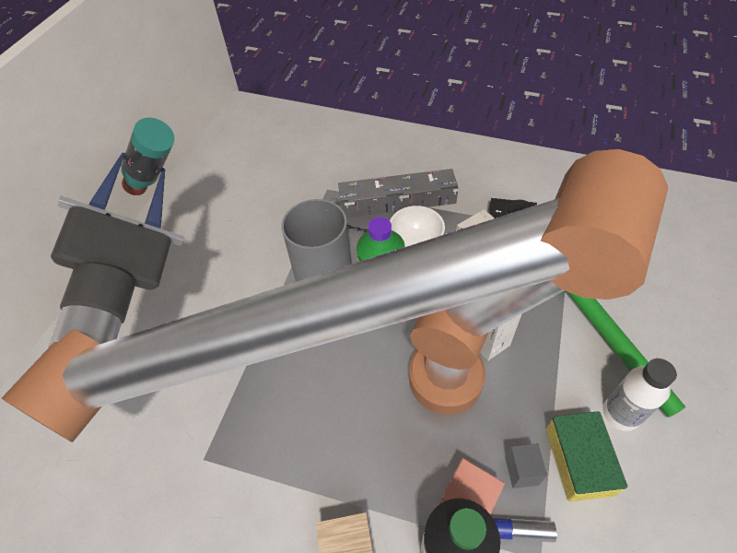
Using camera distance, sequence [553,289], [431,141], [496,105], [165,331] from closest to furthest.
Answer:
[553,289], [165,331], [431,141], [496,105]

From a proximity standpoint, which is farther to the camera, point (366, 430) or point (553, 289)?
point (366, 430)

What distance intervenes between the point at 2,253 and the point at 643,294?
872 millimetres

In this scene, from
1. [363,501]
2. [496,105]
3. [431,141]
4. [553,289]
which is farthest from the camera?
[496,105]

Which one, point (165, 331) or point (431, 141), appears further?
point (431, 141)

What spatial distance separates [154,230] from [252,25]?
90.42 inches

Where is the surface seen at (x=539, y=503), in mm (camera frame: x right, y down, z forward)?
(196, 261, 606)

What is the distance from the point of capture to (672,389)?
0.68 metres

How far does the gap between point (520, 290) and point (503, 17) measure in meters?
2.45

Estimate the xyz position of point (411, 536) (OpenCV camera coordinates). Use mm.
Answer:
(48, 292, 592)

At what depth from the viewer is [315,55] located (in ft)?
7.79

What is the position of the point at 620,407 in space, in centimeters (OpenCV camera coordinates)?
(29.6, 15.4, 62.1)

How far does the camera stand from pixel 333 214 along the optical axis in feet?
2.48

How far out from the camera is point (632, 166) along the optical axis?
363 millimetres

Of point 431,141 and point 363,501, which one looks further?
point 431,141

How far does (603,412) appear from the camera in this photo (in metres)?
0.66

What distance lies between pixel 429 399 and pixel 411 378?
0.04 m

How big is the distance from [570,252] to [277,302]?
22.2cm

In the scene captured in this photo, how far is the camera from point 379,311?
15.73 inches

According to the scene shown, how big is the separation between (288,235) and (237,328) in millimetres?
343

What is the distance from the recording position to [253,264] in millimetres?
826

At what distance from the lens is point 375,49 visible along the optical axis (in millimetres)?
2382

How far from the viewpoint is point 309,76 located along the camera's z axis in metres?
2.29
